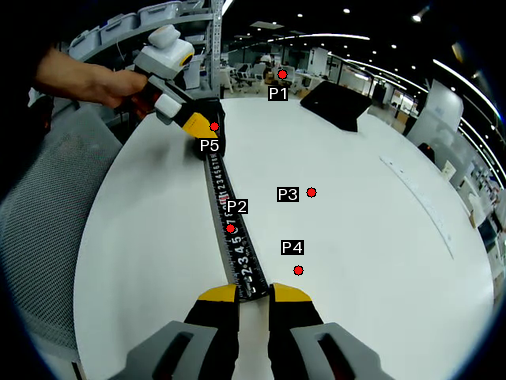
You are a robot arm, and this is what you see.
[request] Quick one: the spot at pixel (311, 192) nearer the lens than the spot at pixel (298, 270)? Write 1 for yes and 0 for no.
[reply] 0
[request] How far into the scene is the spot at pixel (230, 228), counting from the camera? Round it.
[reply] Around 6 in
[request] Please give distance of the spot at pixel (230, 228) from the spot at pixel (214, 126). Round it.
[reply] Around 6 in
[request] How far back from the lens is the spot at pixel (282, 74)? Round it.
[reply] Around 143 in
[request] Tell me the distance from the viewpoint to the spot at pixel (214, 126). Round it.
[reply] Around 9 in
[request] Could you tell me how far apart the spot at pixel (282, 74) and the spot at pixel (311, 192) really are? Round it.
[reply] Around 193 in
